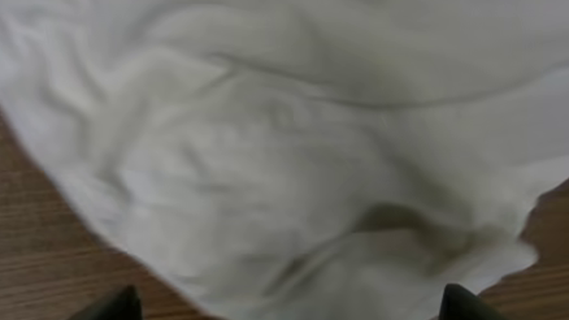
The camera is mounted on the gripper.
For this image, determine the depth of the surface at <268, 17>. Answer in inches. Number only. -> 7.6
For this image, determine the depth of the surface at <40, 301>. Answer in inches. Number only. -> 7.1
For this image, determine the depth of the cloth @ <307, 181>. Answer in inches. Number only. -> 8.3
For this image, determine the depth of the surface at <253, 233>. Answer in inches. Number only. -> 8.1
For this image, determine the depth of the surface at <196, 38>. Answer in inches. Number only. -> 7.3
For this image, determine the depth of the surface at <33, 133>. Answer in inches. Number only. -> 6.7
